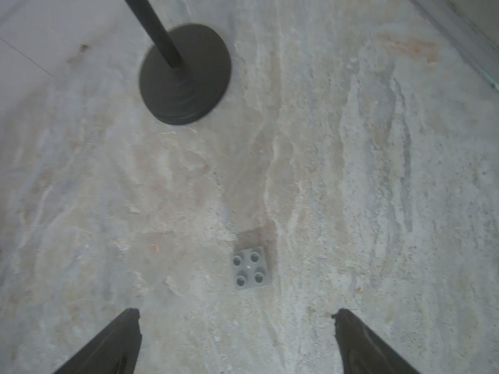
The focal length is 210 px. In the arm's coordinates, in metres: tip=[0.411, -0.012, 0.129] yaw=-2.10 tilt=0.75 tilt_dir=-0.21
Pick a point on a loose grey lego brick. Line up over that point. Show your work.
Loose grey lego brick: pixel (250, 271)
Where the gripper would land: (268, 284)
Gap right in the picture ≈ -0.014 m
Gap up in the picture ≈ 0.012 m
Picture right, in the arm's axes = (cos(yaw), sin(yaw)) = (cos(-2.10), sin(-2.10)) = (-0.505, -0.863)
Picture up, in the arm's axes = (-sin(yaw), cos(yaw)) = (0.863, -0.505)
Move = gap right · picture right + gap up · picture up = -0.014 · (-0.505, -0.863) + 0.012 · (0.863, -0.505) = (0.017, 0.006) m
New position = tip + move = (0.411, -0.012) + (0.017, 0.006) = (0.428, -0.006) m
Distance to move = √(0.017² + 0.006²) = 0.018 m
Lined up before moving (within 0.02 m)? 0.018 < 0.02, so yes
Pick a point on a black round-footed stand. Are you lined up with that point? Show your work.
Black round-footed stand: pixel (185, 74)
Where the gripper would land: (268, 284)
Gap right in the picture ≈ -0.089 m
Gap up in the picture ≈ 0.218 m
Picture right, in the arm's axes = (cos(yaw), sin(yaw)) = (cos(-2.10), sin(-2.10)) = (-0.505, -0.863)
Picture up, in the arm's axes = (-sin(yaw), cos(yaw)) = (0.863, -0.505)
Move = gap right · picture right + gap up · picture up = -0.089 · (-0.505, -0.863) + 0.218 · (0.863, -0.505) = (0.233, -0.033) m
New position = tip + move = (0.411, -0.012) + (0.233, -0.033) = (0.644, -0.045) m
Distance to move = √(0.233² + (-0.033)²) = 0.235 m
Lined up (within 0.02 m)? 0.235 ≥ 0.02, so no
